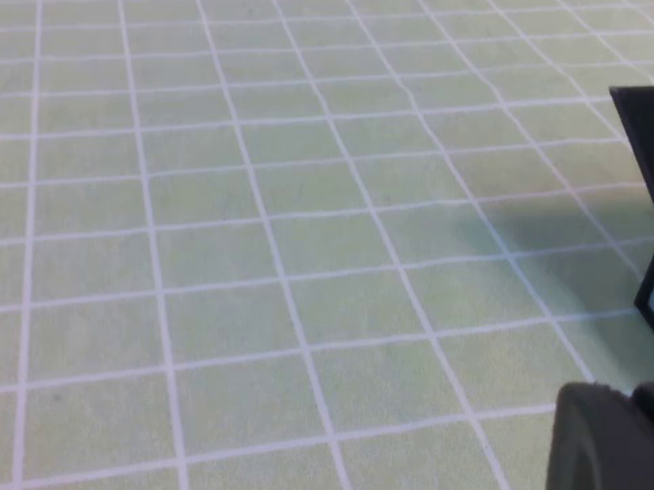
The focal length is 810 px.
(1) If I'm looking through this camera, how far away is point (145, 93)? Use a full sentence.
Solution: From the lens, point (145, 93) is about 42.6 centimeters away.
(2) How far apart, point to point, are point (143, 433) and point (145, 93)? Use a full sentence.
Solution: A string stretched from point (143, 433) to point (145, 93) would measure 22.1 centimeters.
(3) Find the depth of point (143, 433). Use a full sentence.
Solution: Point (143, 433) is at a depth of 25.7 centimeters.
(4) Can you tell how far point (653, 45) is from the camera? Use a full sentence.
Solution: In this image, the depth of point (653, 45) is roughly 51.1 centimeters.
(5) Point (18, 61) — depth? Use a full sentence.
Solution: In camera coordinates, point (18, 61) has a depth of 44.4 centimeters.
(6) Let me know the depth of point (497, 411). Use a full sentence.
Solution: From the look of it, point (497, 411) is 27.4 centimeters from the camera.
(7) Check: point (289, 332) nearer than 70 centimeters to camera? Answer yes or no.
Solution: Yes.
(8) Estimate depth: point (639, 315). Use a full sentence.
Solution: The z-distance from the camera to point (639, 315) is 31.7 centimeters.
